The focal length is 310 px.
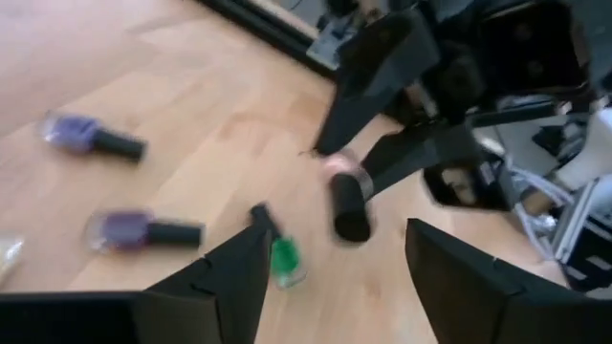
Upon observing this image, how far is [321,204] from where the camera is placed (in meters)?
0.285

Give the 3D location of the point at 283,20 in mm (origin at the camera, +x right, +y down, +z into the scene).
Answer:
(-40, -247, 493)

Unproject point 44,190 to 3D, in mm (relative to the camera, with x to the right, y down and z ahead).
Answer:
(-159, 9, 184)

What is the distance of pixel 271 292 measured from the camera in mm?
207

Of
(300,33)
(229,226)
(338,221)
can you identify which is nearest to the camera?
(338,221)

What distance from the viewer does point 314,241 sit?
253 millimetres

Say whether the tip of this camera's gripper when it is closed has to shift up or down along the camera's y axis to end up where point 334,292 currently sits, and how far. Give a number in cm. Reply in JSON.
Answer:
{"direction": "down", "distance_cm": 6.8}

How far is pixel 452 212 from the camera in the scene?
37.9 cm

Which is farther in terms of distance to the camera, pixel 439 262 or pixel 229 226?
pixel 229 226

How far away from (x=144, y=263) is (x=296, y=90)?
0.286 metres

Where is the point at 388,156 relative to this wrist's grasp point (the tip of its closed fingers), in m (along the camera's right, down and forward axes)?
(0.033, -0.029, 0.058)

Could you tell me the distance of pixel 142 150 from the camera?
22.0 centimetres

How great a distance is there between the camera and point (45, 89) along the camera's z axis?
0.231 m

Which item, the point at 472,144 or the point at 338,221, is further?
the point at 472,144

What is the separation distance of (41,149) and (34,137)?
1.2cm

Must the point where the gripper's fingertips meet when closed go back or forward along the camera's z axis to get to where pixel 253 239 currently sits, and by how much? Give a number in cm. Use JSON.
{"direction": "back", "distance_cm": 2.4}

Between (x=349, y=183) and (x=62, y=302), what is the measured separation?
0.328 ft

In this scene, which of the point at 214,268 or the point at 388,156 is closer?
the point at 214,268

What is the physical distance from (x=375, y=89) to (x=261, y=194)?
14.5cm

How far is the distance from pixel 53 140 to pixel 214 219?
120 millimetres

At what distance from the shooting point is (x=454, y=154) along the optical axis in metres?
0.163

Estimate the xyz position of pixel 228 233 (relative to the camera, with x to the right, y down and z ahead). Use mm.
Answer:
(-58, 42, 222)

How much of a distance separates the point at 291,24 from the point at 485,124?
34.0cm

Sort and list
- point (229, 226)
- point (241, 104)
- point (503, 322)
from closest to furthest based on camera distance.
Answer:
point (503, 322) < point (229, 226) < point (241, 104)

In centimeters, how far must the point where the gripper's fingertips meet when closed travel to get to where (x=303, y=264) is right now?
13.3

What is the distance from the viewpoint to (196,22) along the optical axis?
15.84 inches

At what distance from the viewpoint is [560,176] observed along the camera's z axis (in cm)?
42.0
